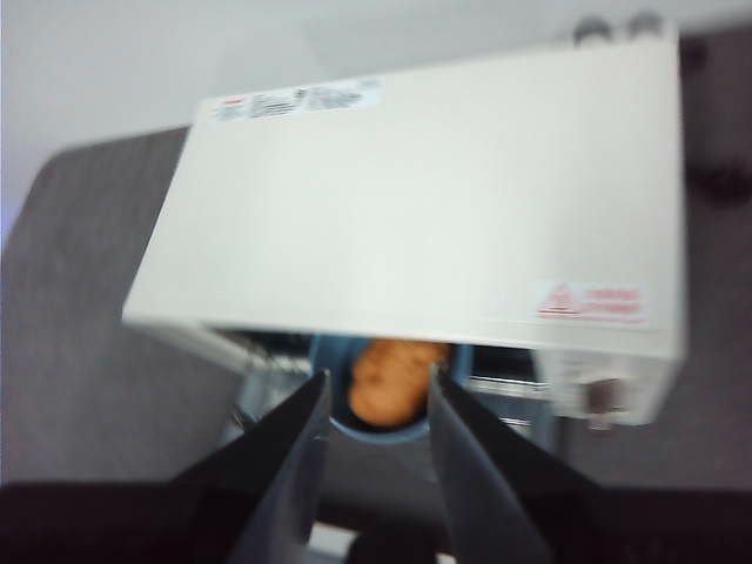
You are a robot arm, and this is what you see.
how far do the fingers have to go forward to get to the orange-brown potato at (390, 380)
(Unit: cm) 18.8 cm
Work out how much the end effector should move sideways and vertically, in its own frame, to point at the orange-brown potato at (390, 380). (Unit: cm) 0.4 cm to the right, 11.7 cm down
